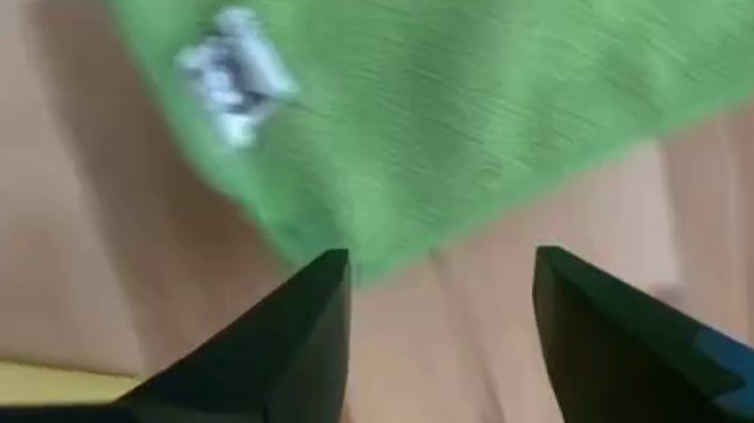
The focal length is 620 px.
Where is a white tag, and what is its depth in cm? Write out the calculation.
Position in the image: (232, 67)
Edge pixels: (200, 97), (276, 53)
Size in the image = √((276 − 200)² + (97 − 53)²) = 88 px
Real size ≈ 1.9 cm
Distance from the camera = focal length × real size / size in the image = 620 × 1.9 / 88 = 13.4 cm
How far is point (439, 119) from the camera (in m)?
0.14
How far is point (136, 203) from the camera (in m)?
0.14
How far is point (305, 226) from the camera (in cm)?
14.1
